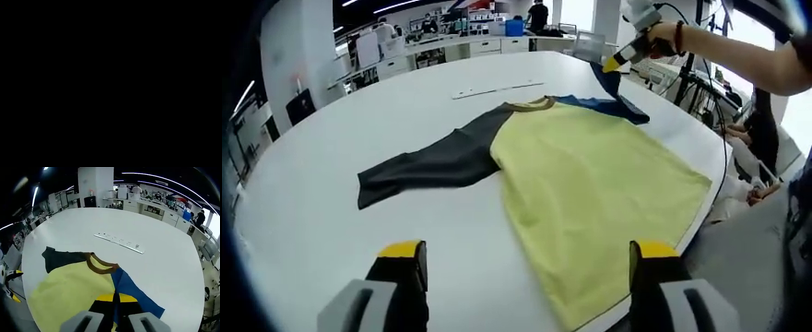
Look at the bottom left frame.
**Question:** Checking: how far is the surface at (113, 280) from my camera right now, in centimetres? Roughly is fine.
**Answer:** 23 centimeters

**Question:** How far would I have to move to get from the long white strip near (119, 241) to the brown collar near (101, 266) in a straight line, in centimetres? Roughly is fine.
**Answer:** 17 centimeters

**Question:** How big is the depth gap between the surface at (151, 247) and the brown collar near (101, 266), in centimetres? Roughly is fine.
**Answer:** 8 centimeters

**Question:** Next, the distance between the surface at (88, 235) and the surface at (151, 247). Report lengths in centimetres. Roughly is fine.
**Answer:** 36 centimeters

